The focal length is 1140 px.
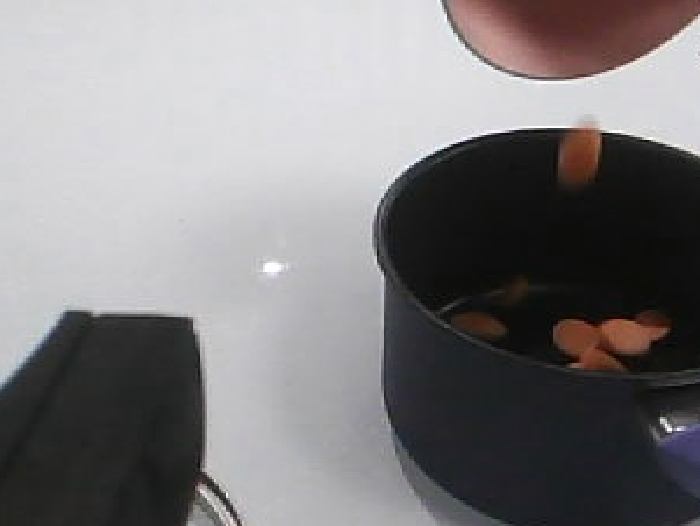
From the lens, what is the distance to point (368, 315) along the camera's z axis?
1.745ft

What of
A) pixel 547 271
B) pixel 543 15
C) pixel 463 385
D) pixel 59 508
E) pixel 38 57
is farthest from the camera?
pixel 38 57

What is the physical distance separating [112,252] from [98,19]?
28.4 cm

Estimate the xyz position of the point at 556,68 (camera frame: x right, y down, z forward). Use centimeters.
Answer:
(8.0, -7.5, 43.2)

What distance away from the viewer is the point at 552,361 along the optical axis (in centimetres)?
49.8

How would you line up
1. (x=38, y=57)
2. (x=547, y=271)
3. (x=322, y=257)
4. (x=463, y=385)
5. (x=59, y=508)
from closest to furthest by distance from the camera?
(x=59, y=508), (x=463, y=385), (x=547, y=271), (x=322, y=257), (x=38, y=57)

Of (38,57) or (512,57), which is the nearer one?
(512,57)

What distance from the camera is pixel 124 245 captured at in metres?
0.58

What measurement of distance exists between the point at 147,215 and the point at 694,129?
33.2cm

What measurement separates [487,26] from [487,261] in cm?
14.1

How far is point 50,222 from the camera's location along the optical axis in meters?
0.60

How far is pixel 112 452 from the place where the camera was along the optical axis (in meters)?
0.09

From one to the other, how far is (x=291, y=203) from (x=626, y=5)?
0.777 ft

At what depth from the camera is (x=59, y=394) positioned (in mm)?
95

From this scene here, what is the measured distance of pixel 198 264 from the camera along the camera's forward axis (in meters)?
0.57

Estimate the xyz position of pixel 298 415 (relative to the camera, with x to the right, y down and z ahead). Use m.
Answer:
(-0.020, 0.061, 0.482)

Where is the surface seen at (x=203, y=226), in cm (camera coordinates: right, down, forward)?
(-7.4, -1.9, 59.3)

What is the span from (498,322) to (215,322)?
12.8 cm

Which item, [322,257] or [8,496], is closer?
[8,496]

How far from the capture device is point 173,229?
0.59 metres

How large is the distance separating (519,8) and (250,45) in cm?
37.4

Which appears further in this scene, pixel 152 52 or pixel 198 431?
pixel 152 52

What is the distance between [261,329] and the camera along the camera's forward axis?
0.53 metres
